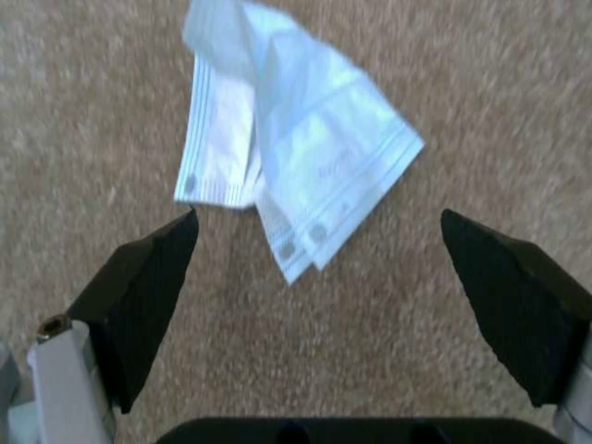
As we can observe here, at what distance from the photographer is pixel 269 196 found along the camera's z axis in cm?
14.6

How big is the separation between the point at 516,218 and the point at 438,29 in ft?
0.315

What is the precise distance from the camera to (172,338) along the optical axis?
0.147 metres

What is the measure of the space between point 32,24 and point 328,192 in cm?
21.6

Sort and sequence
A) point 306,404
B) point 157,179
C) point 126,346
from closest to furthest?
1. point 126,346
2. point 306,404
3. point 157,179

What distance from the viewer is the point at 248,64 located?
16.1 centimetres

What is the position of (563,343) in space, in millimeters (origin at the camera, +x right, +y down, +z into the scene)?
(63, 22, 70)

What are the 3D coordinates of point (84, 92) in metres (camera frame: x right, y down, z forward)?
(-0.131, -0.060, 0.183)

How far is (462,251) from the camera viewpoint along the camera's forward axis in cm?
11.0

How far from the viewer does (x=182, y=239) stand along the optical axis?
0.374 ft

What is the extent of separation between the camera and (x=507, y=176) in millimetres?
160

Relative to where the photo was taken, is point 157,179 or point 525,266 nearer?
point 525,266

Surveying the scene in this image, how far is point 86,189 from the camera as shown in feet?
0.552

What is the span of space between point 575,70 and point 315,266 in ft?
0.573

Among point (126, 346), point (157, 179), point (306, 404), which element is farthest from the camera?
point (157, 179)

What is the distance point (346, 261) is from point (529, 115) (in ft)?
0.402

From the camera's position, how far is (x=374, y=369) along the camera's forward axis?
5.54 inches

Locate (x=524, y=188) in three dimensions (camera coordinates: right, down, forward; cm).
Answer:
(12.1, -1.3, 15.8)

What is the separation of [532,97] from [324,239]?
13.8 cm

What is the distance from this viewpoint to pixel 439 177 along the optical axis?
0.161m

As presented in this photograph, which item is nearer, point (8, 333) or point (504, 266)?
point (504, 266)

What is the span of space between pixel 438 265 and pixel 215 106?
0.133 metres

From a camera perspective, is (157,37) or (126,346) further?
(157,37)
